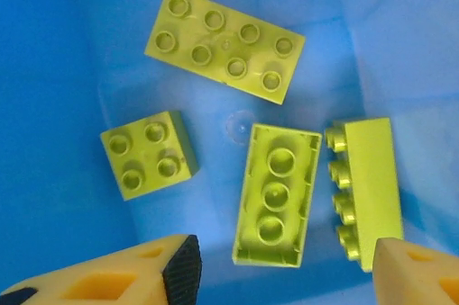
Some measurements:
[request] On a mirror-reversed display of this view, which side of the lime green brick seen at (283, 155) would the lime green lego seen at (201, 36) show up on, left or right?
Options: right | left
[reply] right
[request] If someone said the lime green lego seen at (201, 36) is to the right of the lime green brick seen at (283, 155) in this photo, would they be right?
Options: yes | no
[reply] no
